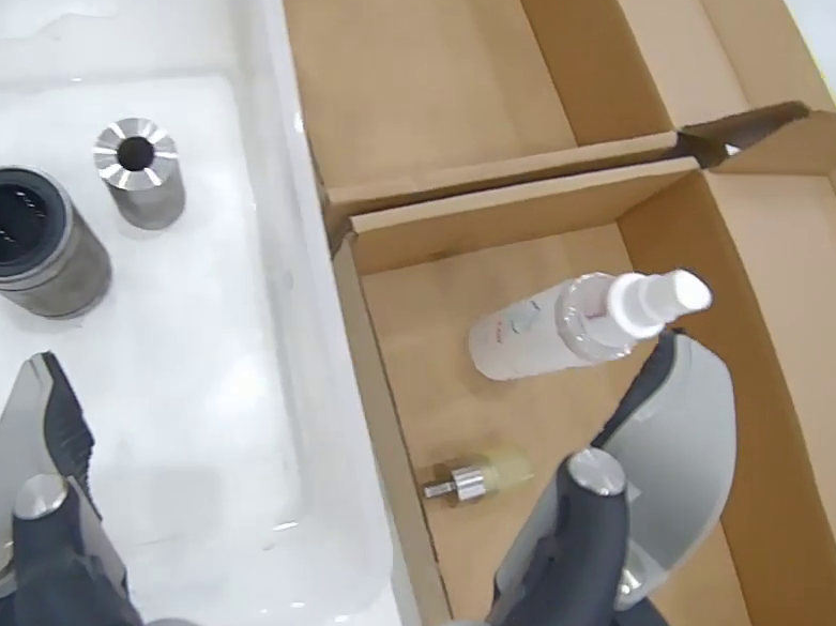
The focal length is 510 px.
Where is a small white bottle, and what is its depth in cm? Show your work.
Position in the image: (584, 321)
Edge pixels: (578, 277), (601, 362)
Span in pixels = √((601 - 578)² + (362 - 277)²) = 88 px
Physical span ≈ 3.7 cm
Depth = focal length · physical span / span in pixels = 510 · 3.7 / 88 = 21.4 cm
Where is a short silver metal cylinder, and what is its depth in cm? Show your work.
Position in the image: (132, 153)
Edge pixels: (109, 192), (177, 153)
Span in pixels = √((177 - 109)² + (192 - 153)²) = 78 px
Physical span ≈ 3.6 cm
Depth = focal length · physical span / span in pixels = 510 · 3.6 / 78 = 23.5 cm
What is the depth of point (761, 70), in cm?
40.4
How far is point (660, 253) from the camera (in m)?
0.32
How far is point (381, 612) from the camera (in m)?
0.27
